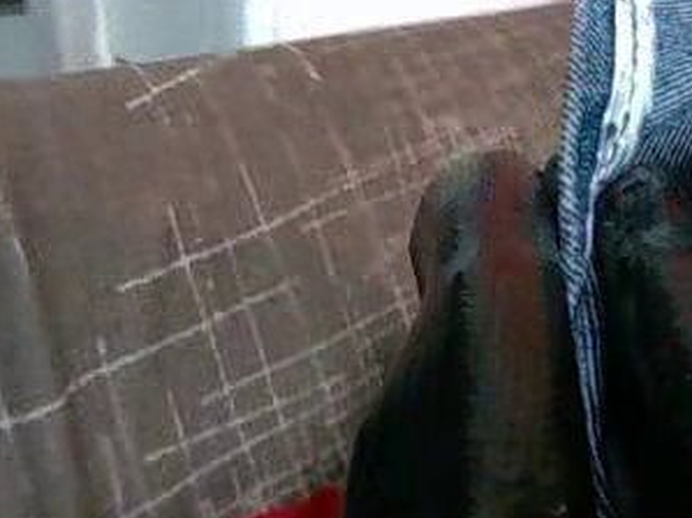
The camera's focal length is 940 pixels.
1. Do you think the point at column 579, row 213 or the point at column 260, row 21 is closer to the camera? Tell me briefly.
The point at column 579, row 213, by the look of it.
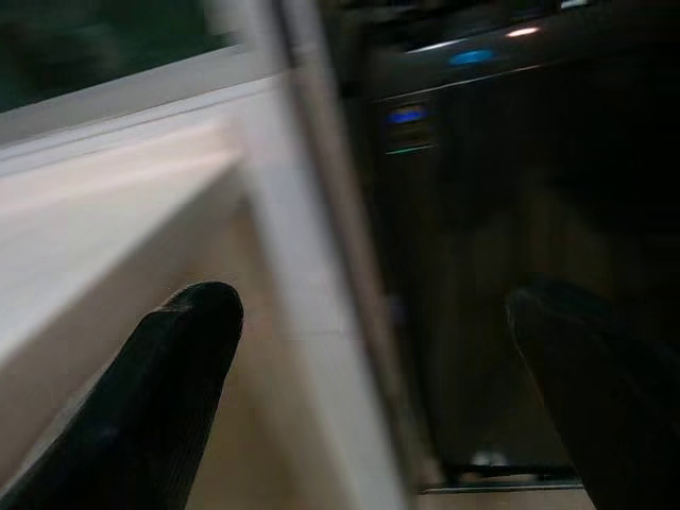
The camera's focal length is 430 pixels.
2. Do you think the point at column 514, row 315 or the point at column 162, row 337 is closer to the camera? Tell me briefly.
The point at column 162, row 337, by the look of it.
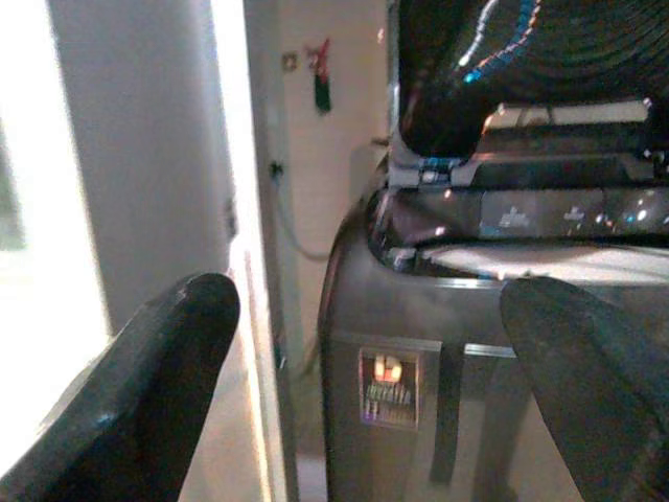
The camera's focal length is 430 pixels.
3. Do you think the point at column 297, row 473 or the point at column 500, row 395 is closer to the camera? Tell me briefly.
The point at column 500, row 395, by the look of it.
